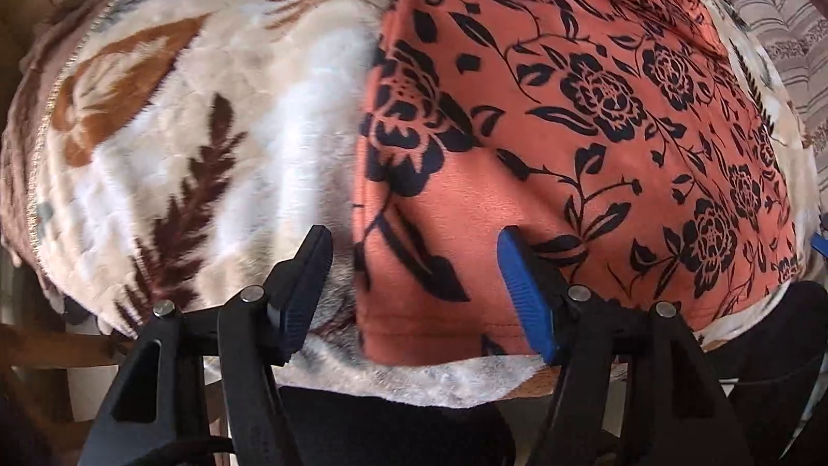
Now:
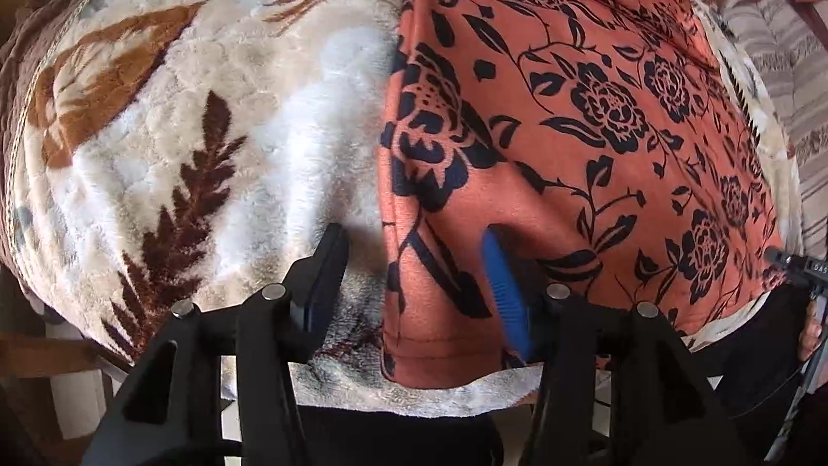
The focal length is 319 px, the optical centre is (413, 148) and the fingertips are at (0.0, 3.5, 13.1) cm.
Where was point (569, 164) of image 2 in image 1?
[556, 152]
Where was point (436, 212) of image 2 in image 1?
[411, 197]
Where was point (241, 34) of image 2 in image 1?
[243, 42]
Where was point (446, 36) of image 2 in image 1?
[428, 32]
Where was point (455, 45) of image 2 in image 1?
[437, 41]
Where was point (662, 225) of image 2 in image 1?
[660, 213]
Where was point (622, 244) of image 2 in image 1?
[614, 233]
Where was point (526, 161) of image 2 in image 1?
[510, 149]
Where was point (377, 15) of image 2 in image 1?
[362, 17]
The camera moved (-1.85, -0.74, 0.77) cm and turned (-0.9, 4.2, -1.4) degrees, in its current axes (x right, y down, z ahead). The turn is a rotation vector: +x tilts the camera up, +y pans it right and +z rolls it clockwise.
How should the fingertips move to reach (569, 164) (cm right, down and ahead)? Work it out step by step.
Same point in image 1: (556, 152)
Lens distortion: too large to triangulate
Depth ≈ 15.4 cm
Right of the camera ≈ 8.3 cm
Down from the camera ≈ 0.8 cm
Offset = (right, down, depth) − fingertips = (8.3, 0.8, 15.4) − (0.0, 3.5, 13.1) = (8.3, -2.7, 2.3) cm
Would the fingertips close on that exact spot? no
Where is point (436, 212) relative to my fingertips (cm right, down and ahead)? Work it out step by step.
Same point in image 1: (411, 197)
Lens distortion: small
With the camera's turn undone = (411, 197) rotated by (0.9, -4.2, 1.4) degrees = (386, 192)
Parallax in x = 386 − 436 = -50 px
Pixels from centre = 386 − 413 = -27 px
Depth = (focal length × move right − pixels from centre × move ahead) ÷ parallax = (319 × (-1.85) − (-27) × 0.77) ÷ (-50) = (-590.15 − (-20.79)) ÷ (-50) = -569.36 ÷ (-50) = 11.4 cm
Right of the camera = (x − centre x) × depth ÷ focal length = (436 − 413) × 11.4 ÷ 319 = 0.8 cm
Down from the camera = (y − centre y) × depth ÷ focal length = (212 − 148) × 11.4 ÷ 319 = 2.3 cm
Offset = (right, down, depth) − fingertips = (0.8, 2.3, 11.4) − (0.0, 3.5, 13.1) = (0.8, -1.2, -1.7) cm
Would the fingertips close on that exact spot? maybe
